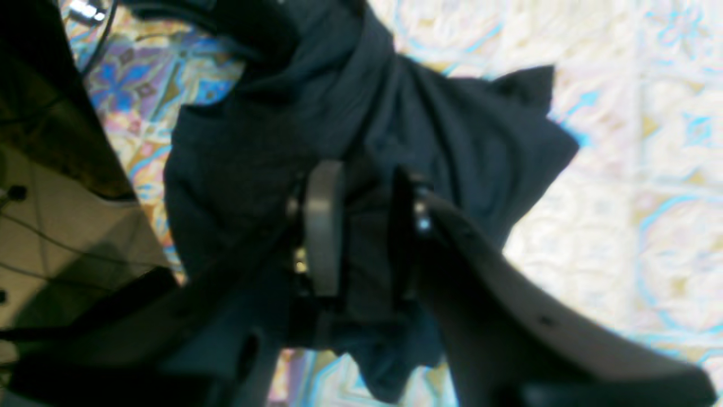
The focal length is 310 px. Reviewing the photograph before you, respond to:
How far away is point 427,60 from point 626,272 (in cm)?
18.7

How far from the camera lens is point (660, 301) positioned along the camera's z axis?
0.177 m

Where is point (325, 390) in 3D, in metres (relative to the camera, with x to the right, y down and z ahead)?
(-0.021, 0.113, 0.186)

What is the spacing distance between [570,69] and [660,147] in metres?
0.076

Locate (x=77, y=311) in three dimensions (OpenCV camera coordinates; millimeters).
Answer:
(-889, 338, 960)

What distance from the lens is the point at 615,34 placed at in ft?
0.710

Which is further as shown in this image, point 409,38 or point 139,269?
point 139,269

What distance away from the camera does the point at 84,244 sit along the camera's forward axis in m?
1.005

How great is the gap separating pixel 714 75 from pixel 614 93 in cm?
6.7

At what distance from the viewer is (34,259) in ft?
3.316

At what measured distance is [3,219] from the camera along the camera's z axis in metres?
1.051

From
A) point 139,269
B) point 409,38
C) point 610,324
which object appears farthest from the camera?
point 139,269

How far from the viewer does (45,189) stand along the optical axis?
106.0 cm

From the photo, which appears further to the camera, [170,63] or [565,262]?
[170,63]

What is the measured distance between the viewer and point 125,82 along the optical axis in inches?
10.14

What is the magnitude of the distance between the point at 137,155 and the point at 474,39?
272mm

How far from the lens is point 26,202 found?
41.64 inches
